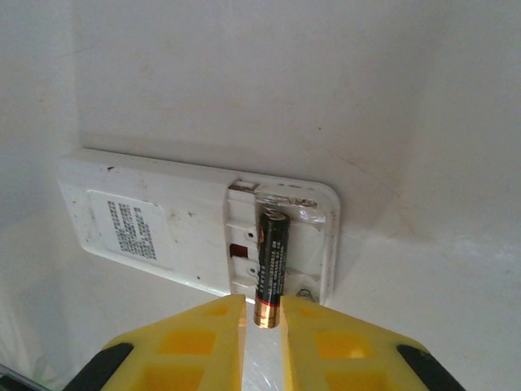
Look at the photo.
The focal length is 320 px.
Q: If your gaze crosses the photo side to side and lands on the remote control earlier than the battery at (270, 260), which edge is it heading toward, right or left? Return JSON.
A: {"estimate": "right"}
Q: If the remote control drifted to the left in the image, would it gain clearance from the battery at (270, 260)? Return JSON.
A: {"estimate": "yes"}
